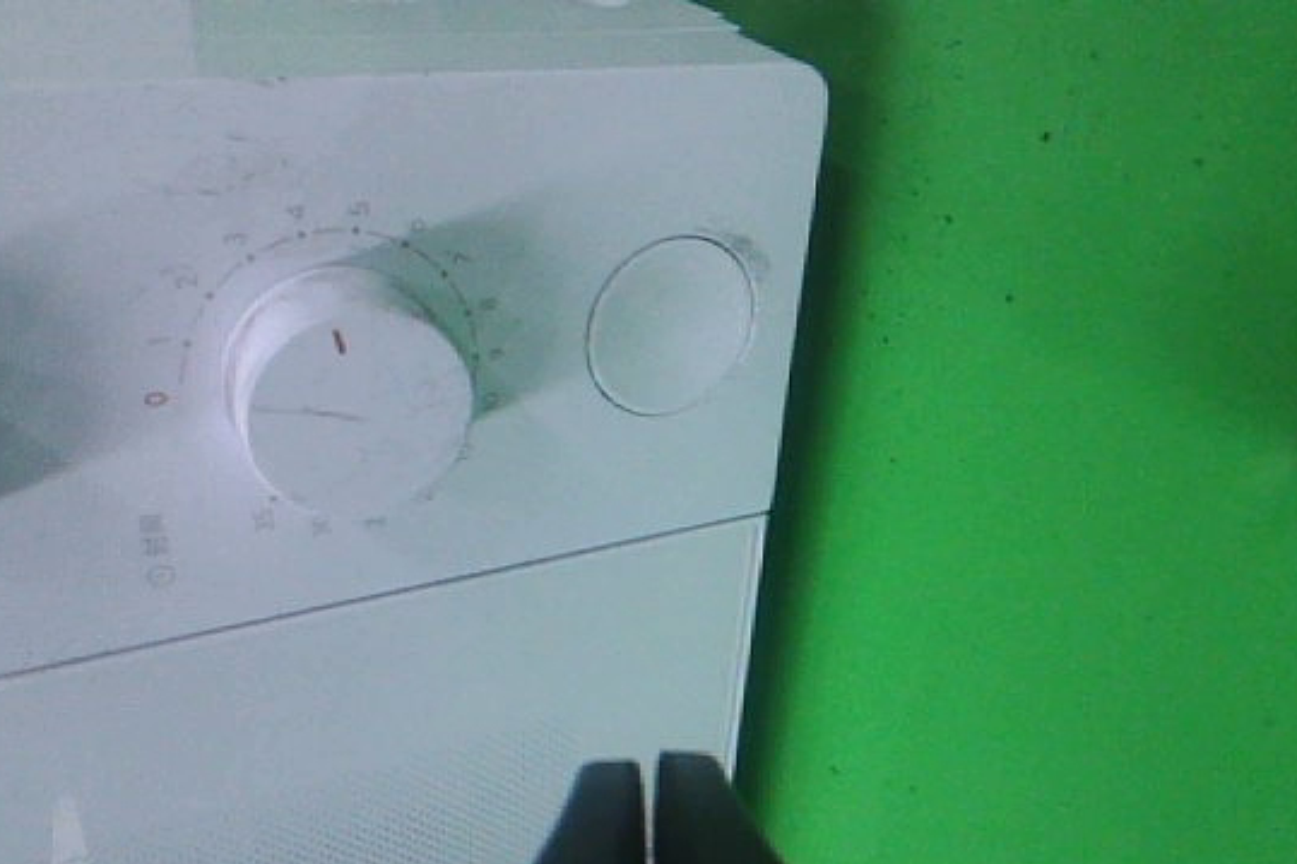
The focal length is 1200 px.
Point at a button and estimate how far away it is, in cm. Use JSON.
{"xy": [670, 321], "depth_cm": 21.5}
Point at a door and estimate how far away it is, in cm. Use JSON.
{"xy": [285, 819], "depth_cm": 24.3}
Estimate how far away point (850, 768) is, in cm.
26.9
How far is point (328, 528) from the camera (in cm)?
21.0
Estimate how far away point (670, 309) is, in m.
0.214
